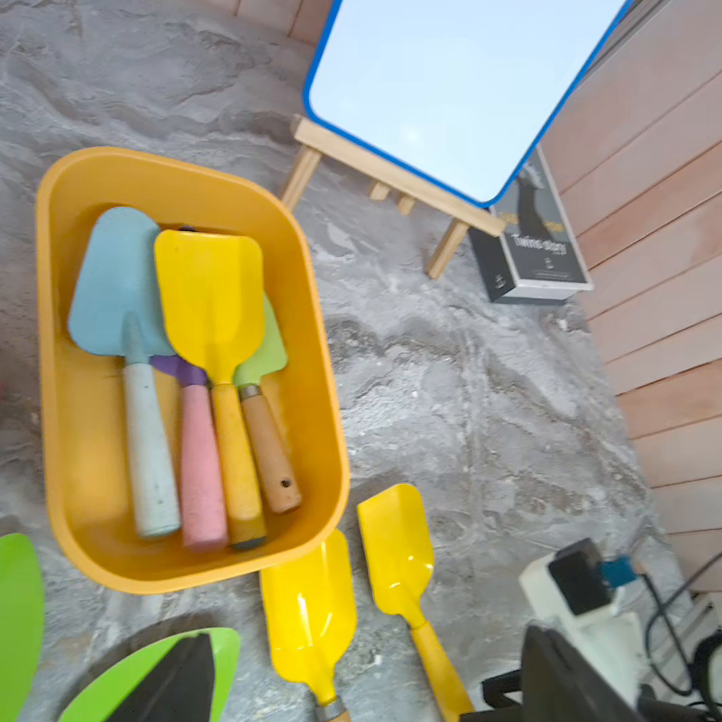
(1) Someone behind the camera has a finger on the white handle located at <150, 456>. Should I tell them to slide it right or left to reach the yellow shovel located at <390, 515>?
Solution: Right
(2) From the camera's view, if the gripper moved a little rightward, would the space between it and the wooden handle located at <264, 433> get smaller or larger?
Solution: Larger
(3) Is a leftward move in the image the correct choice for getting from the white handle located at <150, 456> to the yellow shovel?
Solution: No
